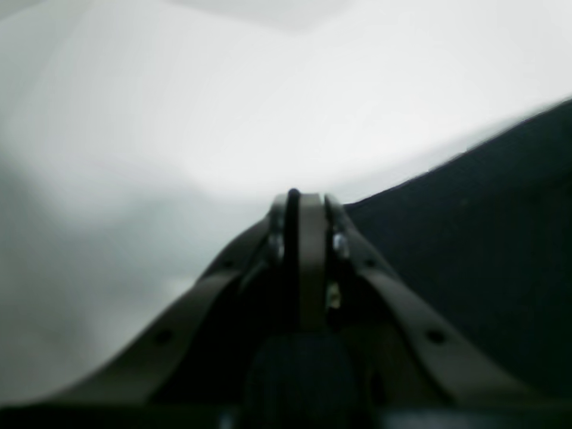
### Which one's further back, point [435, 328] or point [238, 75]?
point [238, 75]

### Is point [433, 333] located more distant from the camera compared to point [55, 386]? Write 1 for yes and 0 for no.
0

### How much further from the camera does point [8, 379] appear to be than point [367, 213]?
3.0 centimeters

### how far away is point [3, 356] from the camera in this shot
21.7 centimeters

### Could you tell me how far apart point [3, 356] and point [435, 328] really are?
27.3 centimeters

